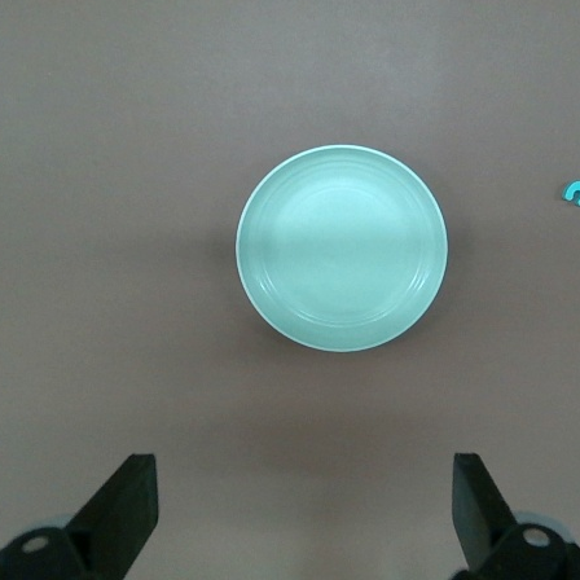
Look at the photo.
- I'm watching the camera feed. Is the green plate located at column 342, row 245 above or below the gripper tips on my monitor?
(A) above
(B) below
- (A) above
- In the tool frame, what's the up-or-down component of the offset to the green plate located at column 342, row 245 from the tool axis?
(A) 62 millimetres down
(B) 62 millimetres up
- (B) 62 millimetres up
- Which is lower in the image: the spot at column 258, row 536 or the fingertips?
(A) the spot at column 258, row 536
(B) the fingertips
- (A) the spot at column 258, row 536
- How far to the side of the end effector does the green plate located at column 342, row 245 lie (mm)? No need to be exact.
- 14 millimetres right
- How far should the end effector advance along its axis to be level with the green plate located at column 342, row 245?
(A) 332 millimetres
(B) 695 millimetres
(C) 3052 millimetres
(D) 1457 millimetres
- (A) 332 millimetres
